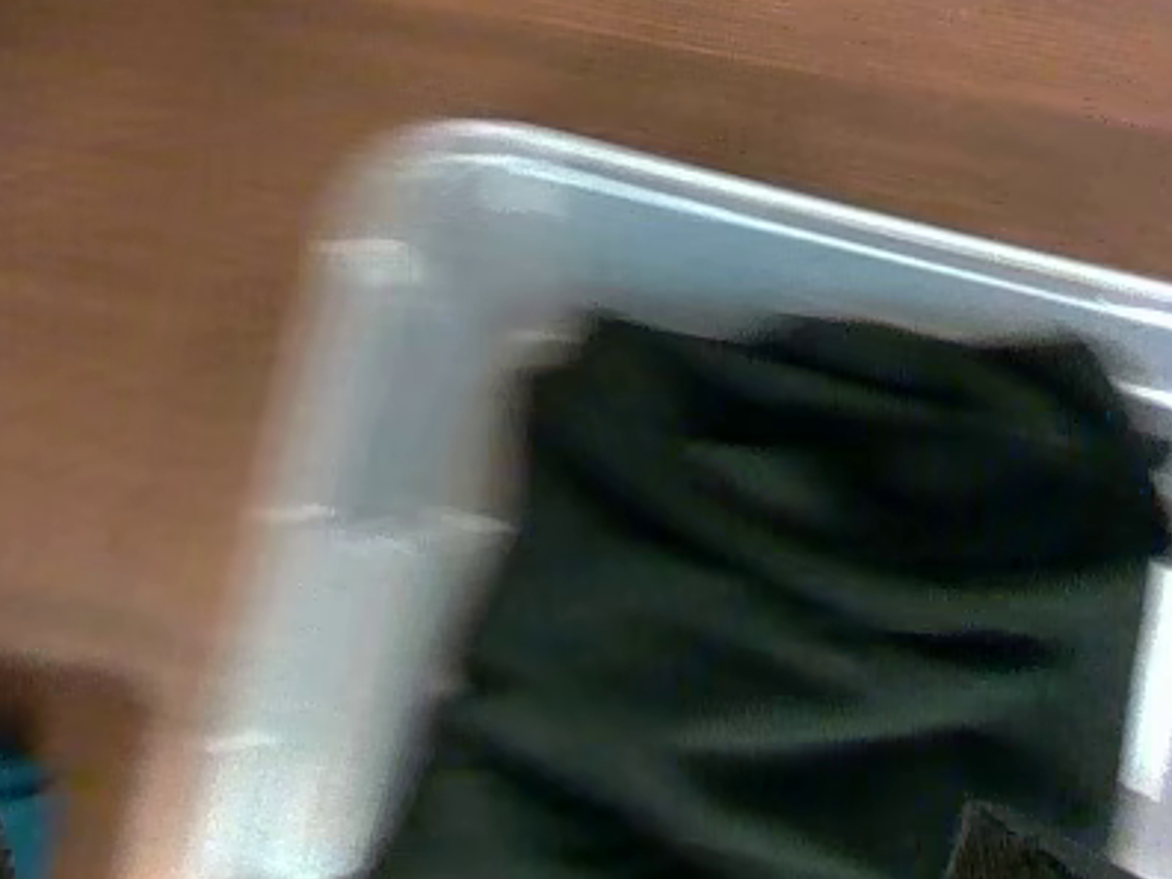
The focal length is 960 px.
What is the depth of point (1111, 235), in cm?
31.0
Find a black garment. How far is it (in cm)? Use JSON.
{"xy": [800, 652], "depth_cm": 24.5}
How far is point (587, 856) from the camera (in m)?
0.248
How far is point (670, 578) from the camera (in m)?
0.252
